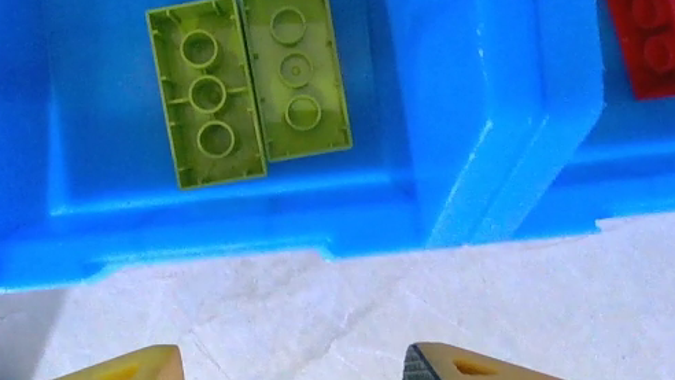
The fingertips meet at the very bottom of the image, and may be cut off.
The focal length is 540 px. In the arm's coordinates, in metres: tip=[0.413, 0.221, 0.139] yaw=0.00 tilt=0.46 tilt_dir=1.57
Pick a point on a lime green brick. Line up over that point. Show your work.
Lime green brick: pixel (199, 51)
Going straight down, the gripper lands at: (292, 259)
Offset right in the image ≈ -0.033 m
Offset up in the image ≈ 0.078 m
Image right, in the arm's axes = (cos(yaw), sin(yaw)) = (cos(0.00), sin(0.00)) = (1.000, 0.000)
Image up, in the arm's axes = (-sin(yaw), cos(yaw)) = (0.000, 1.000)
Move = offset right × image right + offset up × image up = -0.033 × (1.000, 0.000) + 0.078 × (0.000, 1.000) = (-0.033, 0.078) m
New position = tip + move = (0.413, 0.221) + (-0.033, 0.078) = (0.380, 0.299) m
Distance to move = √((-0.033)² + 0.078²) = 0.085 m
Lined up before moving (within 0.02 m)? 0.085 ≥ 0.02, so no
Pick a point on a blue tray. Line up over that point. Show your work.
Blue tray: pixel (13, 168)
Going straight down, the gripper lands at: (292, 259)
Offset right in the image ≈ -0.094 m
Offset up in the image ≈ 0.037 m
Image right, in the arm's axes = (cos(yaw), sin(yaw)) = (cos(0.00), sin(0.00)) = (1.000, 0.000)
Image up, in the arm's axes = (-sin(yaw), cos(yaw)) = (0.000, 1.000)
Move = offset right × image right + offset up × image up = -0.094 × (1.000, 0.000) + 0.037 × (0.000, 1.000) = (-0.094, 0.037) m
New position = tip + move = (0.413, 0.221) + (-0.094, 0.037) = (0.319, 0.258) m
Distance to move = √((-0.094)² + 0.037²) = 0.101 m
Lined up before moving (within 0.02 m)? 0.101 ≥ 0.02, so no
